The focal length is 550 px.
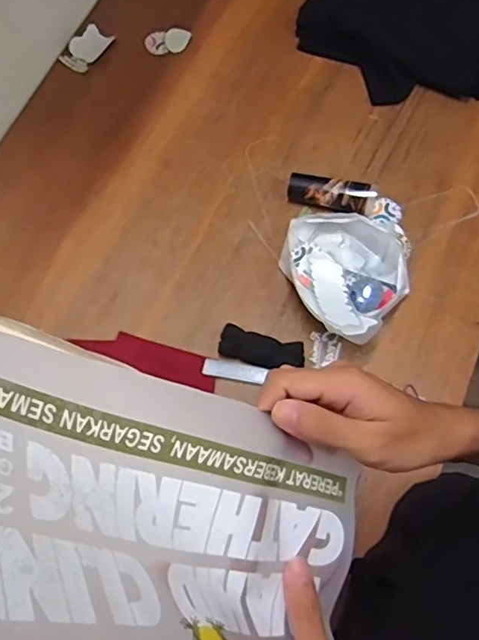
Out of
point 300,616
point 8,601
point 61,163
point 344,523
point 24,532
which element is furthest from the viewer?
point 61,163

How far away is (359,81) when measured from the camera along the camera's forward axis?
3.357ft

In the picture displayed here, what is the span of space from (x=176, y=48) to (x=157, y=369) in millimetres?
647

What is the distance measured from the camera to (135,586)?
227 mm

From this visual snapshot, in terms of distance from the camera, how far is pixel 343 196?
35.34 inches

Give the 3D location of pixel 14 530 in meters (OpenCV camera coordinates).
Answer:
(-0.080, 0.075, 0.192)

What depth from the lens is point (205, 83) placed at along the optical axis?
3.435 feet

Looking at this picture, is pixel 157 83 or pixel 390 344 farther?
pixel 157 83

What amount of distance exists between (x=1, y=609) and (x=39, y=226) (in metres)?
0.865

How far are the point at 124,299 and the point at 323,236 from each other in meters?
0.334

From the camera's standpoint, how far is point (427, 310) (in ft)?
2.784

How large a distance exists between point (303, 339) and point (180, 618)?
2.049 ft

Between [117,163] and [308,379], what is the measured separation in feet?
2.585

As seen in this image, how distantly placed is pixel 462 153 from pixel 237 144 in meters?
0.390

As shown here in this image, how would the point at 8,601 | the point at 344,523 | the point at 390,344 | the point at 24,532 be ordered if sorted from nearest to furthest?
the point at 8,601 < the point at 24,532 < the point at 344,523 < the point at 390,344

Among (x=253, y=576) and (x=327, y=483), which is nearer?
(x=253, y=576)

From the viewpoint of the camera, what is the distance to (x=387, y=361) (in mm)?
839

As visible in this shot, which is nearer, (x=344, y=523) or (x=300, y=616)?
(x=300, y=616)

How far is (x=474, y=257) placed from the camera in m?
0.886

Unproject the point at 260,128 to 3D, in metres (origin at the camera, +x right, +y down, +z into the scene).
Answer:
(0.039, -0.340, 0.989)

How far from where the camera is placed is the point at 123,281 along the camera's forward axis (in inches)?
35.46

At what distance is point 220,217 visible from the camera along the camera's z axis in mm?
934

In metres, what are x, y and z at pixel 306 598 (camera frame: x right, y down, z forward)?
(0.039, 0.162, 0.309)
